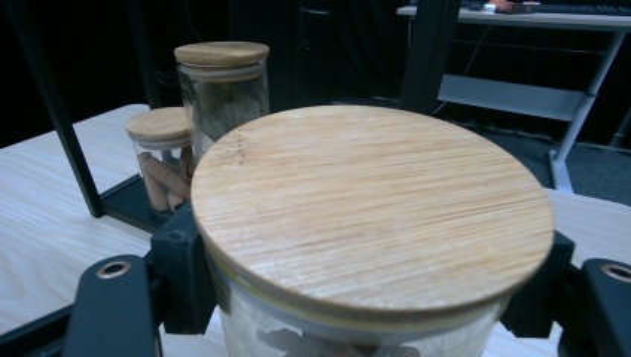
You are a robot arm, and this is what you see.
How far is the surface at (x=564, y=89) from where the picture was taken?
1.6 meters

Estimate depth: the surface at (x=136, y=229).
0.3 meters

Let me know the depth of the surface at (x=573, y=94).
1.6 meters

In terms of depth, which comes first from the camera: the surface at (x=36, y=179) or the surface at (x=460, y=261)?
the surface at (x=460, y=261)

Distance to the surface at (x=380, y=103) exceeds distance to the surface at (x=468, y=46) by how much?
0.5 meters

